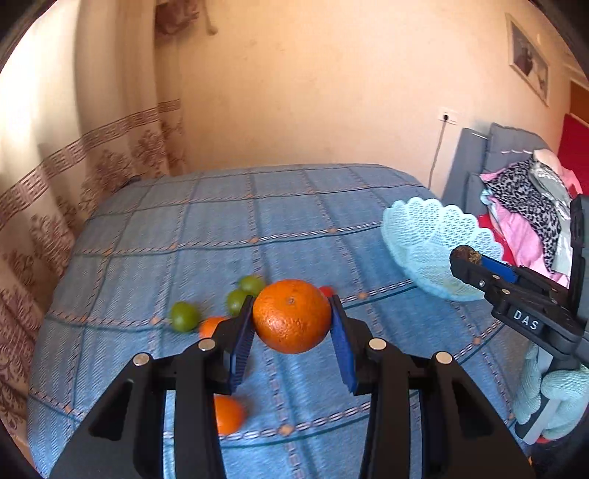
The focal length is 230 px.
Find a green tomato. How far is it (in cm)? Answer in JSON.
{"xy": [236, 298], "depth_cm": 23.4}
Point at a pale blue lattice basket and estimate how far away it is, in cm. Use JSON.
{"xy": [422, 231], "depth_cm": 35.0}
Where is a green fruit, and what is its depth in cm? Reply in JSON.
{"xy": [184, 316], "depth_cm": 20.7}
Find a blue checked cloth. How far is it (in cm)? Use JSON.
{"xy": [164, 241], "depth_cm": 31.9}
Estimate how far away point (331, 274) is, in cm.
29.9
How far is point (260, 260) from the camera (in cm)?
31.3
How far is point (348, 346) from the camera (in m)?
0.074
